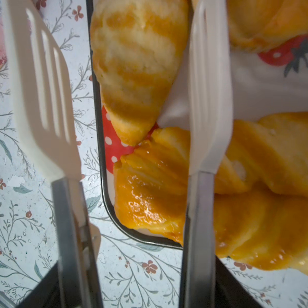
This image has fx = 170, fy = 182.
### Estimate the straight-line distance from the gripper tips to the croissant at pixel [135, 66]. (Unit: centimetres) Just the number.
10.0

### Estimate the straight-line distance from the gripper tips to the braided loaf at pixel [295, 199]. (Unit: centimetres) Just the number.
10.1

